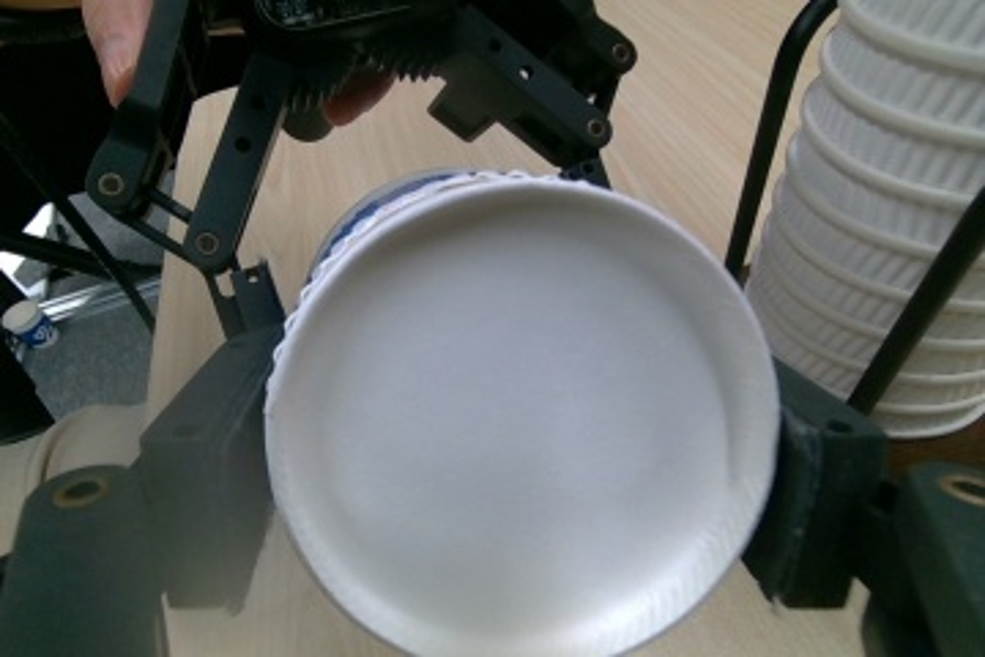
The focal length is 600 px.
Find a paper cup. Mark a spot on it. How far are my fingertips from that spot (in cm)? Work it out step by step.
Where the fingertips would meet: at (472, 362), depth ≈ 11.2 cm
Paper cup: at (521, 392), depth ≈ 7.7 cm
Ahead = object depth - fingertip depth = 7.7 - 11.2 = -3.5 cm
Right of the fingertips ≈ 0.3 cm
Down from the fingertips ≈ 0.2 cm
Total distance = √(ahead² + right² + down²) = √((-3.5)² + 0.3² + 0.2²) = 3.5 cm
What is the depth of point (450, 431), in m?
0.08
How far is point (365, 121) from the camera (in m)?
0.41
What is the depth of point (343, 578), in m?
0.08
